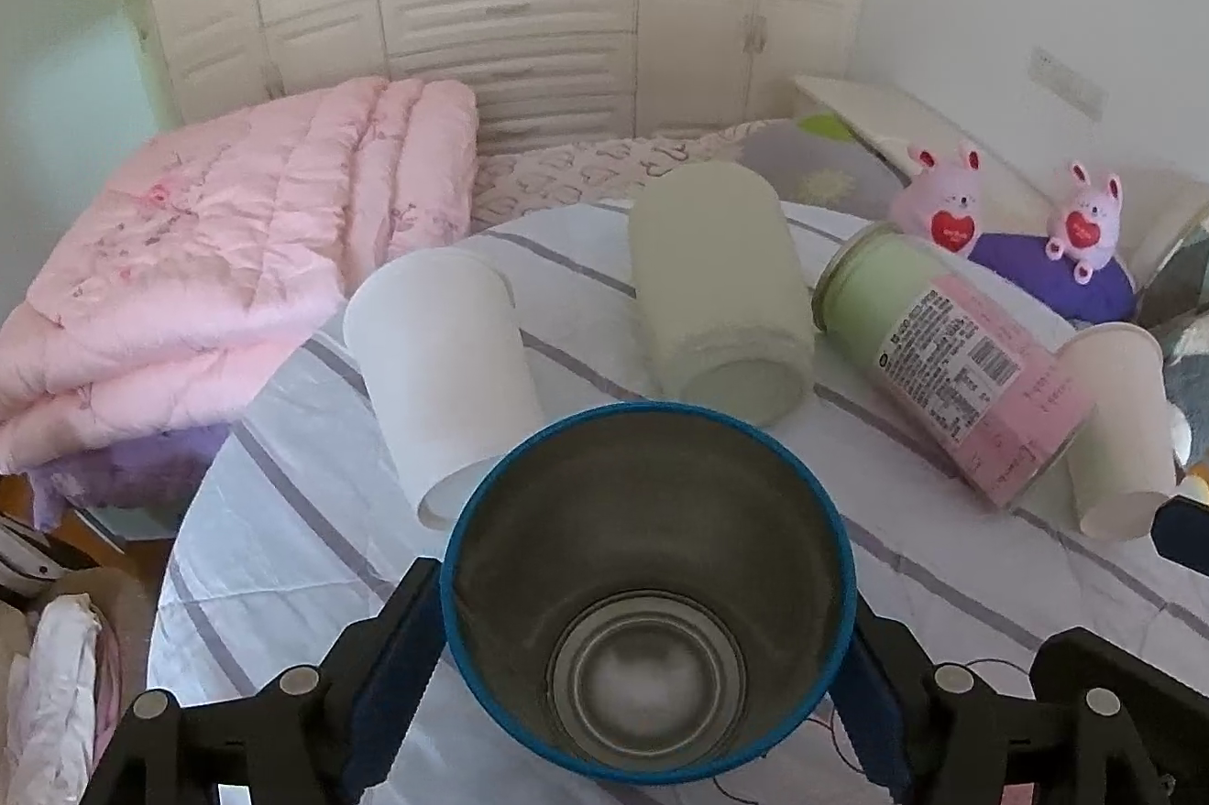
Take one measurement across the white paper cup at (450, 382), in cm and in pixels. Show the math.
Real size ≈ 5.7 cm
Opposite edges: (375, 412), (524, 354)
Size in the image = √((524 - 375)² + (412 - 354)²) = 160 px
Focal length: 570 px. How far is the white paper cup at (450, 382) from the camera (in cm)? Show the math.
Distance from the camera = focal length × real size / size in the image = 570 × 5.7 / 160 = 20.3 cm
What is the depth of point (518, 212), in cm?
115.7
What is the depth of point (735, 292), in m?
0.204
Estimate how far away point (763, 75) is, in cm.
165.8
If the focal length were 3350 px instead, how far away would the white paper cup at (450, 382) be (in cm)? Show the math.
Distance from the camera = focal length × real size / size in the image = 3350 × 5.7 / 160 = 119.3 cm
